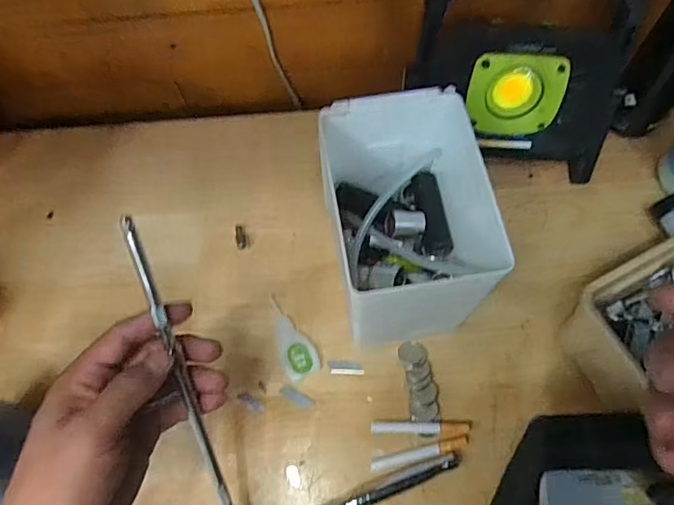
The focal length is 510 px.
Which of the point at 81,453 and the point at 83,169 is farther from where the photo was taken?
the point at 83,169

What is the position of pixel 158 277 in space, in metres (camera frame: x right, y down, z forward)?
(-0.172, 0.024, 0.490)

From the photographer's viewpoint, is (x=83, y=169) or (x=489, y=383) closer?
(x=489, y=383)

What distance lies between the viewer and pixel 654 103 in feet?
1.683

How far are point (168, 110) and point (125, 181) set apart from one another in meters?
0.136

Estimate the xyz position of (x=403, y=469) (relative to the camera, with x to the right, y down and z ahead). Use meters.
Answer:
(0.055, 0.179, 0.420)

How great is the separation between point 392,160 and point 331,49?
202 mm

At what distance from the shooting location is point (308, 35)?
556 millimetres

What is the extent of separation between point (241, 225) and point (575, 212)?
34.5 centimetres

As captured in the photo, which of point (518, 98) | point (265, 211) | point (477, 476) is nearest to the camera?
point (477, 476)

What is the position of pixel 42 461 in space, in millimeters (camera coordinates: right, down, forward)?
(-152, 108, 262)

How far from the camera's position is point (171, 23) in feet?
1.734

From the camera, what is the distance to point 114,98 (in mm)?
610

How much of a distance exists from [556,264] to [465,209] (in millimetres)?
150

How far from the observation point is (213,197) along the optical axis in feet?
1.759

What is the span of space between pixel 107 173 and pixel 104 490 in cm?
36.9

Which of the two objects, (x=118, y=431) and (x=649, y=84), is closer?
(x=118, y=431)

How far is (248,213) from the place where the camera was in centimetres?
52.8

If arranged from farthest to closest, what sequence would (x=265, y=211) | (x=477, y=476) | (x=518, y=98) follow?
(x=265, y=211) > (x=518, y=98) > (x=477, y=476)

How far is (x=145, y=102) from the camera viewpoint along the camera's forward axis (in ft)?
2.036

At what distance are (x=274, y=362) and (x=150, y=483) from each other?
0.142 m

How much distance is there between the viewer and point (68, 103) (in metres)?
0.595

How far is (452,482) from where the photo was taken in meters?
0.420
